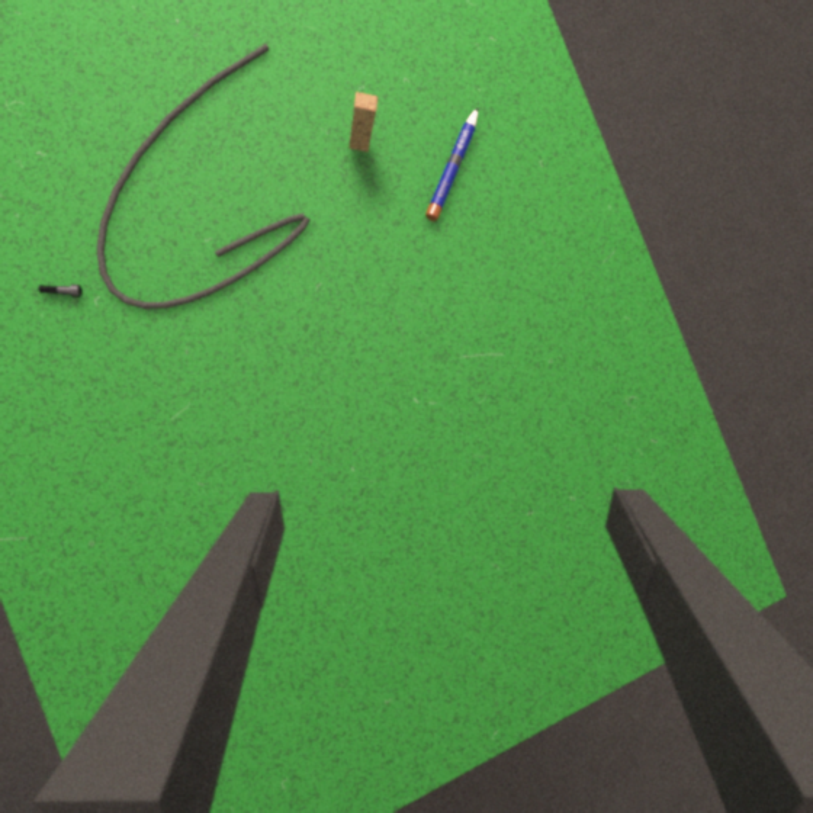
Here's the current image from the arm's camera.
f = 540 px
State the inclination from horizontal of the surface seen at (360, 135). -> Roughly 90 deg.
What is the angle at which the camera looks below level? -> Roughly 79 deg.
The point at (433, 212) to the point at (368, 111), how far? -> Roughly 8.8 cm.
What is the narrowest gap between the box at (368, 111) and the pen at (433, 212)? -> Roughly 6.2 cm.
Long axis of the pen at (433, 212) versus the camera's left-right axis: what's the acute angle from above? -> Roughly 68 deg.
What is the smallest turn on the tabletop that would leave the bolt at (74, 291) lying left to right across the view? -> Roughly 1 deg.
